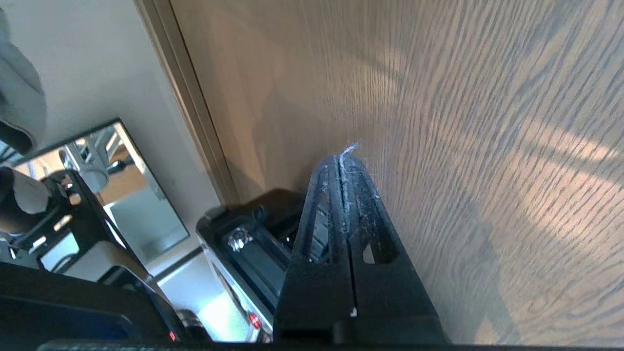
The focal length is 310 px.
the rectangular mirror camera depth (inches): 30.3
